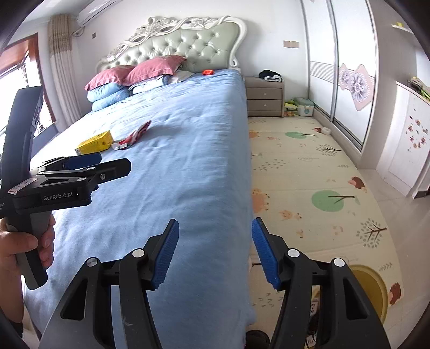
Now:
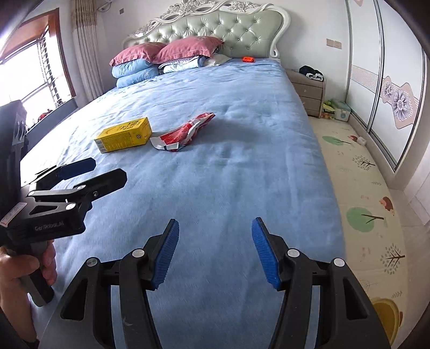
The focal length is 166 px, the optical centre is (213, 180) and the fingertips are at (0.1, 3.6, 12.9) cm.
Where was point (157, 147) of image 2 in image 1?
[114, 148]
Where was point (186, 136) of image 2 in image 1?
[131, 138]
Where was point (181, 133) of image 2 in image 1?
[129, 137]
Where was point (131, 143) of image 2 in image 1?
[99, 149]
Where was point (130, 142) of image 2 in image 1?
[98, 148]
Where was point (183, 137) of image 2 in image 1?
[130, 139]
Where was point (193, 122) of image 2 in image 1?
[137, 129]
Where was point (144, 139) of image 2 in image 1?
[107, 145]
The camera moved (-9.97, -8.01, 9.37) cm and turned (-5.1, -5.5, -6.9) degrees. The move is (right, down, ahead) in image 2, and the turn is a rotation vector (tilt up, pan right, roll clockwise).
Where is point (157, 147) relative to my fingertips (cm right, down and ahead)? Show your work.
In image 1: (114, 148)
Lens distortion: too large to triangulate
Depth ~ 27.6 cm
Right of the camera ~ -10.0 cm
Down from the camera ~ -5.9 cm
From the fingertips = (right, down, depth) - fingertips = (-10.0, -5.9, 27.6) - (0.1, 3.6, 12.9) = (-10.1, -9.5, 14.7) cm
Between the fingers? no
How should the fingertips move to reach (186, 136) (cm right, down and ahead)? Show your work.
In image 1: (131, 138)
Lens distortion: too large to triangulate
Depth ~ 26.2 cm
Right of the camera ~ -4.6 cm
Down from the camera ~ -7.2 cm
From the fingertips = (right, down, depth) - fingertips = (-4.6, -7.2, 26.2) - (0.1, 3.6, 12.9) = (-4.7, -10.8, 13.3) cm
Between the fingers? no
